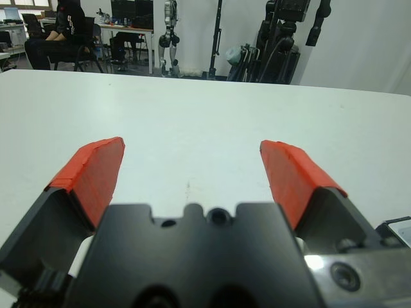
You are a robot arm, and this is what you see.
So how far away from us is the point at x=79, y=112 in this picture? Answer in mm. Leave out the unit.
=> 340
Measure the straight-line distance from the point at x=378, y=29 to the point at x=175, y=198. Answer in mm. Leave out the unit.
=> 3090
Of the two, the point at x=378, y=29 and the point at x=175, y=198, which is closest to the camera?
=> point at x=175, y=198
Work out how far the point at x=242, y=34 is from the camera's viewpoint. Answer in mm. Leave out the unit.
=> 3067
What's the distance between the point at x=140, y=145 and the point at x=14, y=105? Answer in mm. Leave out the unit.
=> 266
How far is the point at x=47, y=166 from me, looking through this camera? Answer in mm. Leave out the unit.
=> 217
